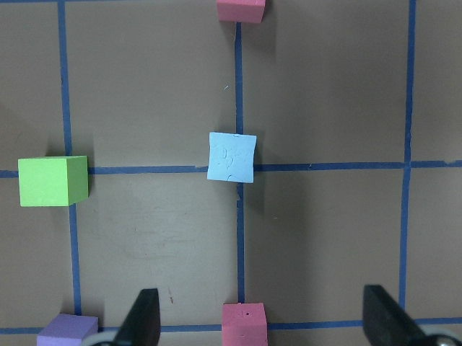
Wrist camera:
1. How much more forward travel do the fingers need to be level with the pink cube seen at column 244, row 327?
10.4 in
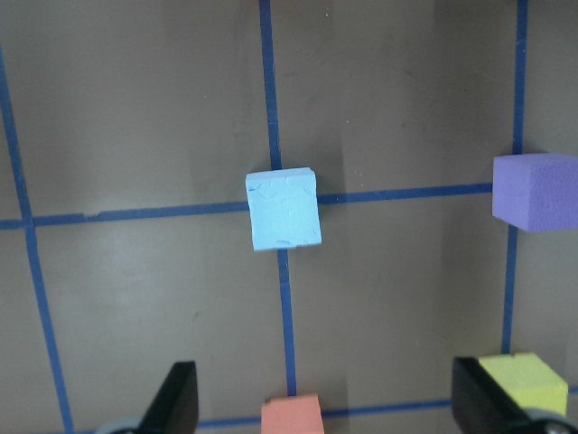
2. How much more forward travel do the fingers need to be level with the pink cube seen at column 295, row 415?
9.9 in
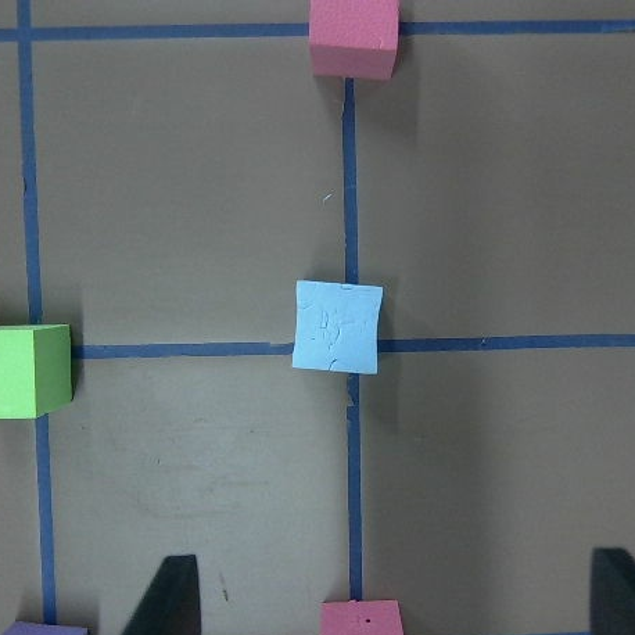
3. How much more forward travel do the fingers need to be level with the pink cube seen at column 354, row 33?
12.0 in
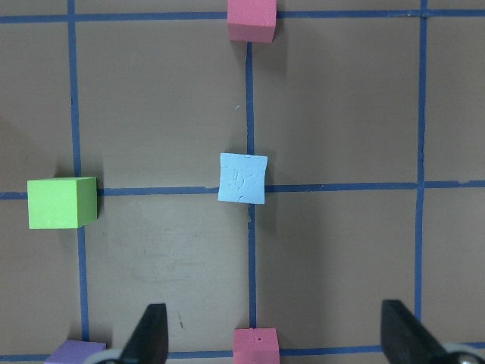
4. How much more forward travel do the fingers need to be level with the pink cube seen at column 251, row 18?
11.9 in
